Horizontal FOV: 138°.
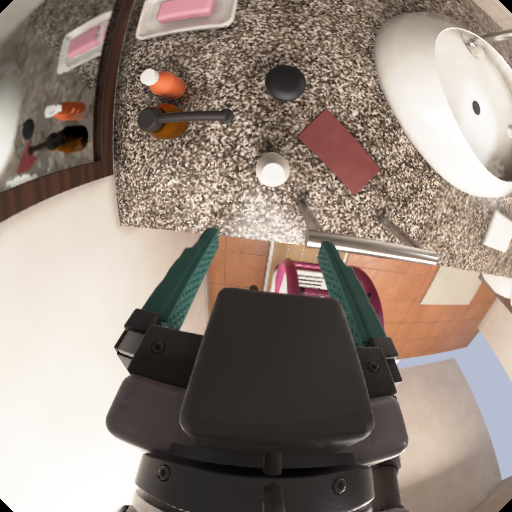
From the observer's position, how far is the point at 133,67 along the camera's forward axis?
0.973 feet

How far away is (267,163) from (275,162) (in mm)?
12

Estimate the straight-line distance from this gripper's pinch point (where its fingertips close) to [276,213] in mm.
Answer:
309

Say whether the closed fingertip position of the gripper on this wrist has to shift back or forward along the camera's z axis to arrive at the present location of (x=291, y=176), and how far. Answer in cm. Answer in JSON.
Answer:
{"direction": "forward", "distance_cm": 25.3}

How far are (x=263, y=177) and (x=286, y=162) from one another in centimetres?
6.5

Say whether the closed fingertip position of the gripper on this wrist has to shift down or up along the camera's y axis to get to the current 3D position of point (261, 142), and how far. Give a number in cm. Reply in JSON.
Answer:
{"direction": "up", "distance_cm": 22.1}

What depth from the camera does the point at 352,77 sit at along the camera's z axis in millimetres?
298

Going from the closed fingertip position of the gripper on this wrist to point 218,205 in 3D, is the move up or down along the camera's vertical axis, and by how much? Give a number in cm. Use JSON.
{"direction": "up", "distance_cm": 10.3}

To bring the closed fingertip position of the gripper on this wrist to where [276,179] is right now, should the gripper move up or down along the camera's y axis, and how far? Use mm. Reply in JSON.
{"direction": "up", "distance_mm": 94}

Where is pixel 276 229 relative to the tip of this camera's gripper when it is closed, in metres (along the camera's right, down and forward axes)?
(0.036, -0.051, 0.314)

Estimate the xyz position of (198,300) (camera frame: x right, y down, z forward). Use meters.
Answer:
(-0.413, 0.319, 1.465)

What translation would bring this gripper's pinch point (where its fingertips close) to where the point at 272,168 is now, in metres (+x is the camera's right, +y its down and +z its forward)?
(0.011, -0.108, 0.101)

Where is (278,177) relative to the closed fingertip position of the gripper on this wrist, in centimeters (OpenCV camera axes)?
(2.0, -9.7, 10.6)

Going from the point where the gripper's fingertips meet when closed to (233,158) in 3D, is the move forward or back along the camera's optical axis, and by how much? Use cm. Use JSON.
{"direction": "forward", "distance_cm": 24.2}

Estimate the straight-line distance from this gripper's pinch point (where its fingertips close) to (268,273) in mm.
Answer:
1195

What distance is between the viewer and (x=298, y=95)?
0.944ft

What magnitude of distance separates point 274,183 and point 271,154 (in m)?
0.07

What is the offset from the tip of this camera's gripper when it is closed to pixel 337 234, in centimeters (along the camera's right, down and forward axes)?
(10.0, -1.9, 10.7)

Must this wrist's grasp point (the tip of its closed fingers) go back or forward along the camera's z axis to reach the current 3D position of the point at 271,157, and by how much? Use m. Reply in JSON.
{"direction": "forward", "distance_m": 0.133}

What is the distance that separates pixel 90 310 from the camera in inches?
15.54
